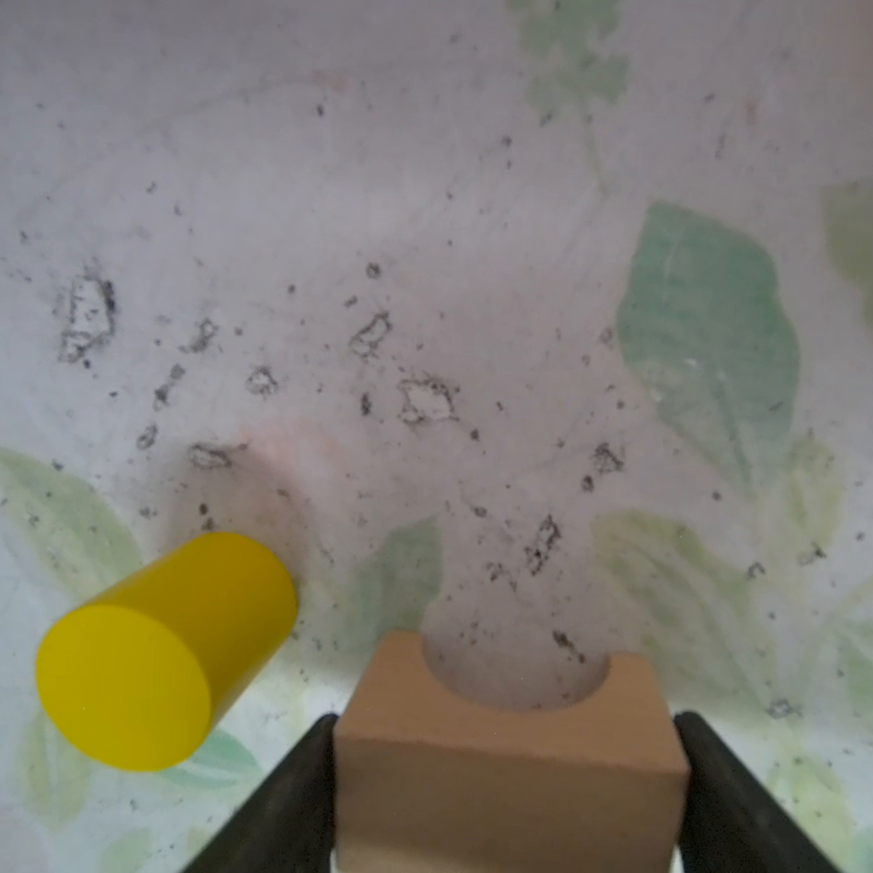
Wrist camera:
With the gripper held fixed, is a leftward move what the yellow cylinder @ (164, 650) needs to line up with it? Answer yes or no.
No.

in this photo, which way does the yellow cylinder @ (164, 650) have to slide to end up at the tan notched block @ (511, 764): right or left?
right

